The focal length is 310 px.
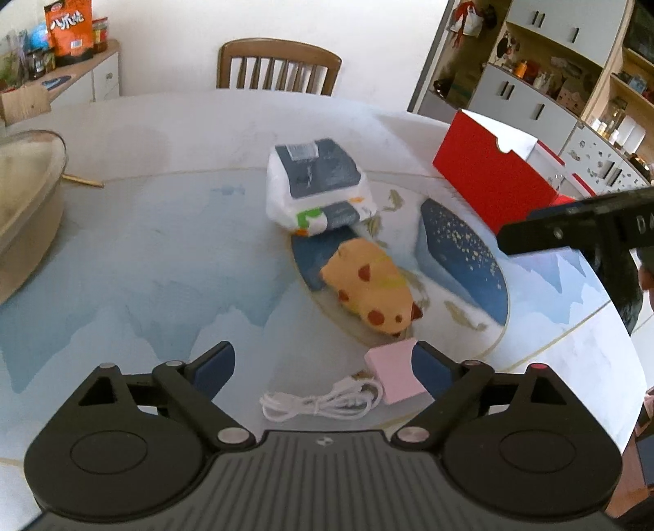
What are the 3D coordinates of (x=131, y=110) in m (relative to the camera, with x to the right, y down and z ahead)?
(-0.324, -0.275, 0.387)

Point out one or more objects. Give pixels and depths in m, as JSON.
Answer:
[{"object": "red box", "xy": [491, 180], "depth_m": 0.358}, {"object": "pink block", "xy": [395, 376], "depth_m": 0.197}]

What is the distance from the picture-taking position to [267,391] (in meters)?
0.18

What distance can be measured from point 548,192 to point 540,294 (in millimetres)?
127

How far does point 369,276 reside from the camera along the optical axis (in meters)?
0.21

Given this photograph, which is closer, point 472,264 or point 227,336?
point 227,336

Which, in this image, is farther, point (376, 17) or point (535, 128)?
point (535, 128)

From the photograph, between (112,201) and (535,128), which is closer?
(112,201)

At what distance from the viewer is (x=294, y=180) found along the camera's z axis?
241 millimetres

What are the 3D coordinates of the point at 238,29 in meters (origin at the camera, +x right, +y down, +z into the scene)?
(-0.309, -0.883, 0.818)

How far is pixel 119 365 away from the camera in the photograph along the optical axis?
163mm

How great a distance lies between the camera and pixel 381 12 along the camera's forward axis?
87.7cm

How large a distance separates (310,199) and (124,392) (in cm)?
21.2

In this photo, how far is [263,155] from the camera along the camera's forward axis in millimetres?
356

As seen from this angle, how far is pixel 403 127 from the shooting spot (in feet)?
1.78

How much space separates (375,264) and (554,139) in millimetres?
2226

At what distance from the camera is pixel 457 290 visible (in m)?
0.28

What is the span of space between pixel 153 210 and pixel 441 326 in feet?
0.93
